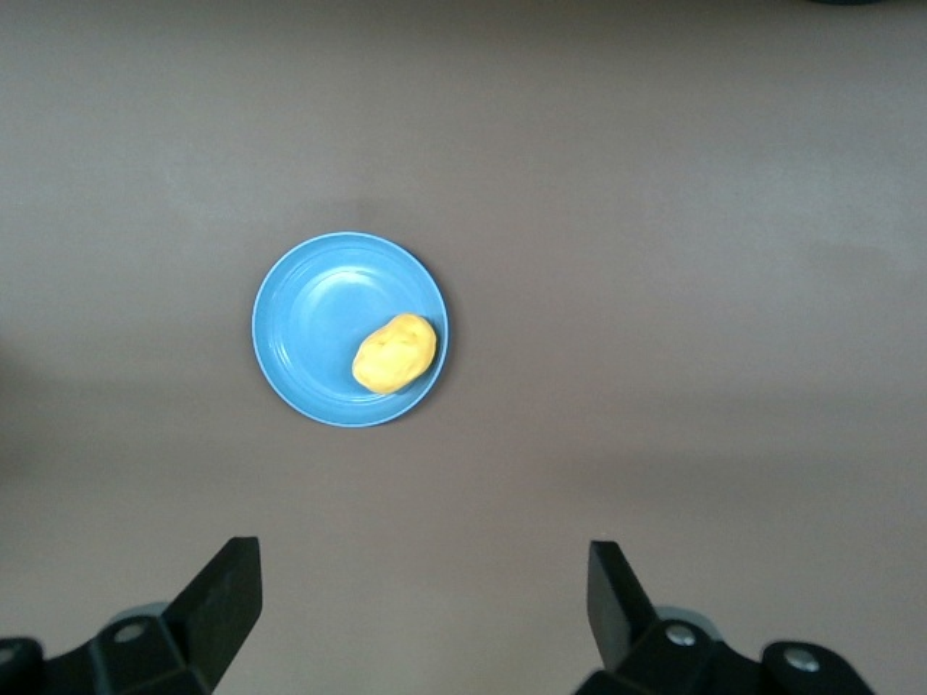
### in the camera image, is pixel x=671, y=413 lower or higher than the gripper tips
Pixel x=671, y=413 is higher in the camera image.

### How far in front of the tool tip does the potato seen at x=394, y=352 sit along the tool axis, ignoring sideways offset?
Approx. 15.0 in.

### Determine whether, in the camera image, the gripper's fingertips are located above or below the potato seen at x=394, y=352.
The gripper's fingertips appear below the potato seen at x=394, y=352 in the camera image.

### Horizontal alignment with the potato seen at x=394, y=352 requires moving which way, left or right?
Left, judging by the image.

